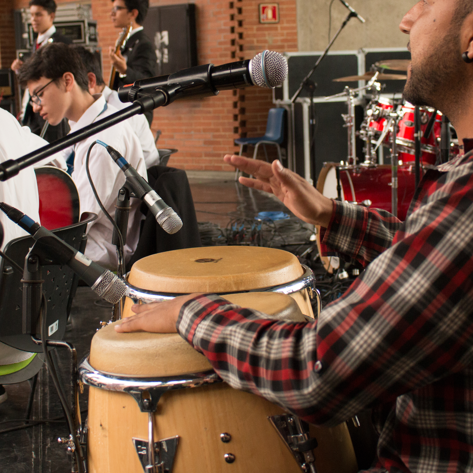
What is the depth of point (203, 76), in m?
1.370
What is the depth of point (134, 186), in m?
1.852
